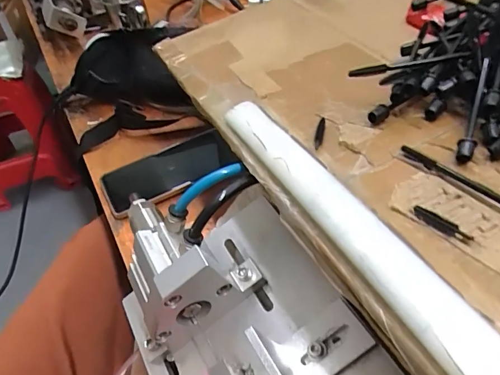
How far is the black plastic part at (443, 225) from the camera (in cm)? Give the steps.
Opposite edges: (412, 208), (473, 241)
True size ≈ 3.7 cm
Size in pixels = √((473 - 412)² + (241 - 208)²) = 69 px
Focal length ≈ 400 px
Depth = focal length × true size / size in pixels = 400 × 3.7 / 69 = 21.4 cm
